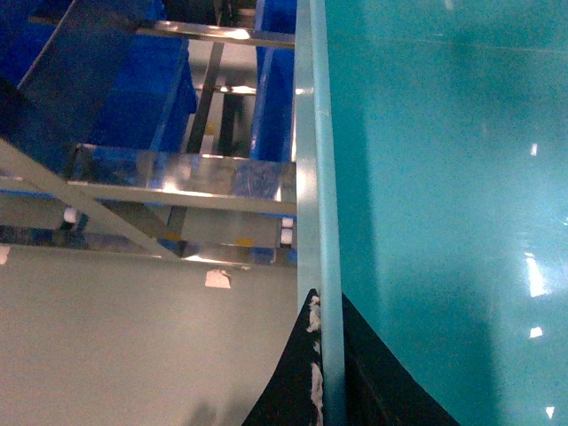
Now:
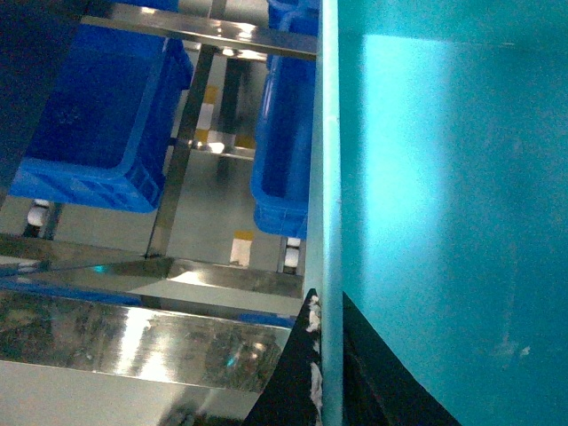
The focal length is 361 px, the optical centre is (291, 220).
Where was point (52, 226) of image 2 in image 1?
[83, 223]
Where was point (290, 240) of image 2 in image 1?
[284, 221]
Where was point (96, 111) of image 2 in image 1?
[121, 132]
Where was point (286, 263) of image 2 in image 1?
[282, 241]
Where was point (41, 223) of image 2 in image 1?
[75, 219]
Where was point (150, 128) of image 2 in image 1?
[169, 129]
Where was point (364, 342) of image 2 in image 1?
on the gripper
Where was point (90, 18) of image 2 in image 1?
[142, 31]
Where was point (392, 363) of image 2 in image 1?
on the gripper
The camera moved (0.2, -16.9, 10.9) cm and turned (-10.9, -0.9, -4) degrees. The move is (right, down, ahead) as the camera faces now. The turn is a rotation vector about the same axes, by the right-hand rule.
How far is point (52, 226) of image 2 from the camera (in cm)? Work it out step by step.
In image 1: (83, 223)
Lens distortion: small
With the camera's turn undone = (83, 223) rotated by (10.9, 0.9, 4) degrees = (89, 139)
Disparity in y = 139 - 226 = -87 px
Pixels from centre = 139 - 220 = -81 px
Depth = (focal length * move down - pixels from centre * move ahead) / disparity = (361 * (-16.9) - (-81) * 10.9) / (-87) = (-6100.9 - (-882.9)) / (-87) = -5218 / (-87) = 60.0 cm
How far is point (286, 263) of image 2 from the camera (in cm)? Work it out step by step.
In image 1: (282, 241)
Lens distortion: small
With the camera's turn undone = (282, 241) rotated by (10.9, 0.9, 4) degrees = (289, 172)
Disparity in y = 172 - 263 = -91 px
Pixels from centre = 172 - 220 = -48 px
Depth = (focal length * move down - pixels from centre * move ahead) / disparity = (361 * (-16.9) - (-48) * 10.9) / (-91) = (-6100.9 - (-523.2)) / (-91) = -5577.7 / (-91) = 61.3 cm
